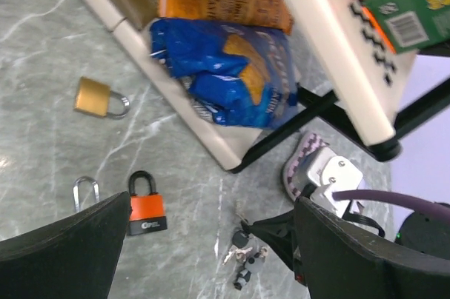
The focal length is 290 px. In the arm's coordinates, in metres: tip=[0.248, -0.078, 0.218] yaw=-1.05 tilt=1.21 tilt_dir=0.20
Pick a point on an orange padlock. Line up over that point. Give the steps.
Orange padlock: pixel (146, 211)
Going straight down, the gripper lands at: (93, 213)
Gap right in the picture ≈ 0.051 m
Gap up in the picture ≈ 0.004 m
Picture right, in the arm's axes = (cos(yaw), sin(yaw)) = (cos(-1.05), sin(-1.05)) = (0.498, -0.867)
Picture up, in the arm's axes = (-sin(yaw), cos(yaw)) = (0.867, 0.498)
Move = gap right · picture right + gap up · picture up = 0.051 · (0.498, -0.867) + 0.004 · (0.867, 0.498) = (0.029, -0.042) m
New position = tip + move = (0.248, -0.078) + (0.029, -0.042) = (0.277, -0.120) m
Length of the move = √(0.029² + (-0.042)²) = 0.051 m
Lined up before the move (within 0.02 m)? 0.051 ≥ 0.02, so no
